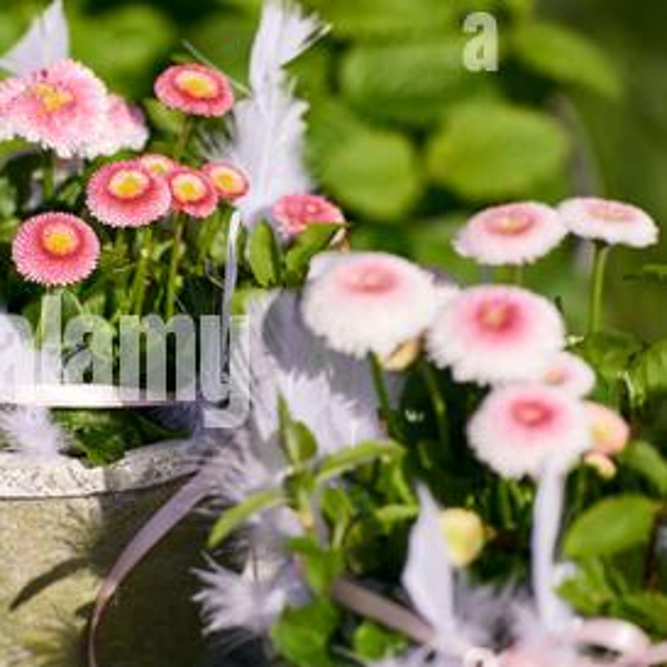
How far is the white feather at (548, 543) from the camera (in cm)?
85.8
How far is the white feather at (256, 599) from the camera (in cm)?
90.9
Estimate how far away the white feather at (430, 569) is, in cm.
86.1
